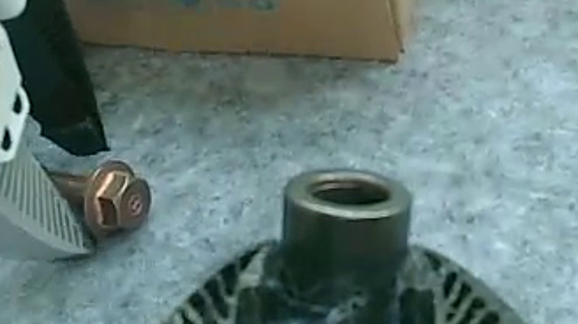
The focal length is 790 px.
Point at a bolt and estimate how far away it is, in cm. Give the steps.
Pixel: (111, 196)
Edge pixels: (97, 168), (109, 232)
Size in pixels = √((109 - 97)² + (232 - 168)²) = 65 px
True size ≈ 1.7 cm
Depth = focal length × true size / size in pixels = 790 × 1.7 / 65 = 20.7 cm
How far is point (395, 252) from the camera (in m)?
0.109
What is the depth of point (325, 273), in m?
0.107
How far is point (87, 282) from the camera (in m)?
0.213
